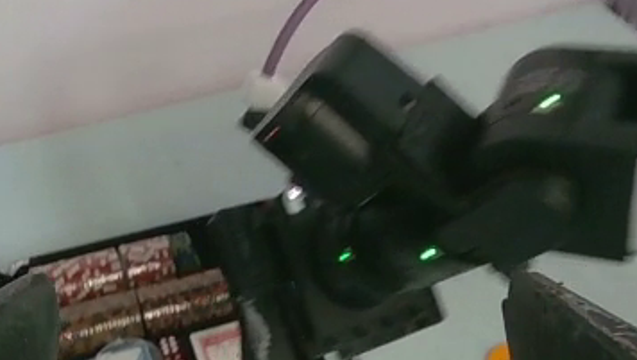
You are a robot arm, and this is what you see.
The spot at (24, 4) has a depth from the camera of 66.2 centimeters.
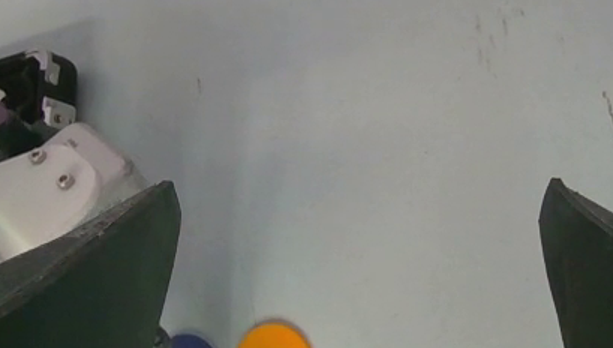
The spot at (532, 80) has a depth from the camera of 29.9 centimeters.
